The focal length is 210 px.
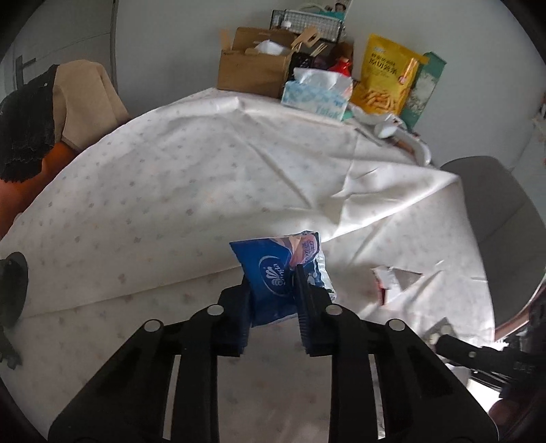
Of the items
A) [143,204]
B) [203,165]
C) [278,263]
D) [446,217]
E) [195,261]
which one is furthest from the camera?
[446,217]

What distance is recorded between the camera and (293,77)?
0.397 m

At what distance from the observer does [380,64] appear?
0.476 meters

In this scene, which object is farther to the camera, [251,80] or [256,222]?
[251,80]

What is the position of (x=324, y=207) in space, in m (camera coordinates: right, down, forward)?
(0.056, -0.012, 0.222)

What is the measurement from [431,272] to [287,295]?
0.208 m

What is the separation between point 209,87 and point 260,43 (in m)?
0.682

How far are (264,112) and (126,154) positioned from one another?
0.259 m

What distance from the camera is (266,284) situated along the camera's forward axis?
109 millimetres

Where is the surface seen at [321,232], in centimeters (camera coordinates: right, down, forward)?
(4.6, 1.3, 19.4)

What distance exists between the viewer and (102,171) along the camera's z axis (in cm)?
20.3

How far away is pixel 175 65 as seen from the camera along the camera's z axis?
2.800 ft

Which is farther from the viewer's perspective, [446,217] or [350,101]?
[350,101]

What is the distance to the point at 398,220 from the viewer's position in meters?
0.245

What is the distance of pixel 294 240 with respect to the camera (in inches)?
5.15

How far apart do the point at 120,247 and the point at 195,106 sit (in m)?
0.299

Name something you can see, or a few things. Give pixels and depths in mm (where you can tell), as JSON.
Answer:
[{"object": "blue tissue pack", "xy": [273, 272], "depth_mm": 113}, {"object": "cardboard box", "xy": [256, 64], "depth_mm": 395}, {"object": "yellow snack bag", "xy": [385, 75], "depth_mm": 490}, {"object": "flowered tablecloth", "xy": [204, 177], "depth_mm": 226}, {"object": "grey chair", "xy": [494, 211]}, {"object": "tissue box", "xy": [317, 91], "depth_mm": 385}]

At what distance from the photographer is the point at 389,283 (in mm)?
167
